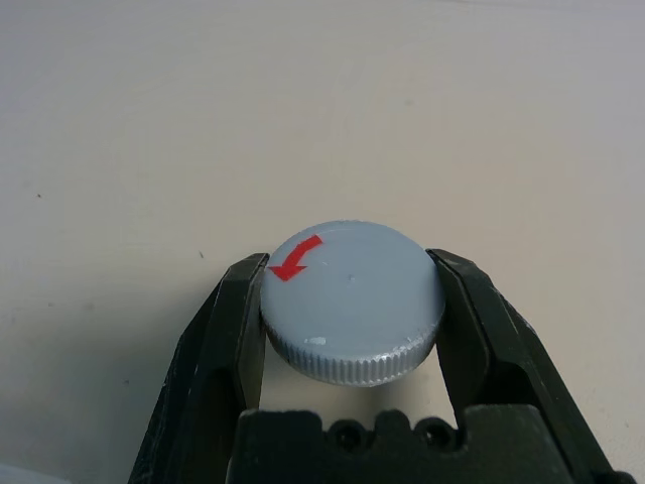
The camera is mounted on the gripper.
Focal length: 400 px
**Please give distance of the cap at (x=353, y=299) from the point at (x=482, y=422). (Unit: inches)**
~1.9 inches

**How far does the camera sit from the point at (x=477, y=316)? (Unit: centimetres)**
~8.9 centimetres

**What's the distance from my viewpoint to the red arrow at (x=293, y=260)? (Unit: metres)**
~0.114 metres

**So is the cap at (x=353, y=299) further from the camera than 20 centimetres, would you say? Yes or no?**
no

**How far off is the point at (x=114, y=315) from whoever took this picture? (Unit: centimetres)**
~15.5 centimetres

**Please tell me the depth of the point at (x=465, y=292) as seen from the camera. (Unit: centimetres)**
~9.7 centimetres

